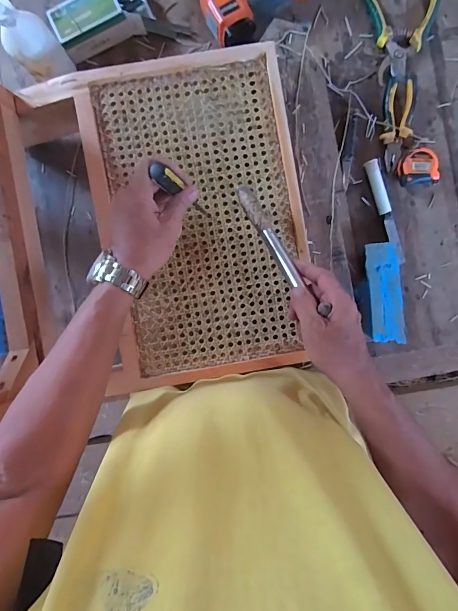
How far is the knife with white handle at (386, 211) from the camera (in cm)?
63.4
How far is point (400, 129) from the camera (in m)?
0.62
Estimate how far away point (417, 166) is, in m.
0.60
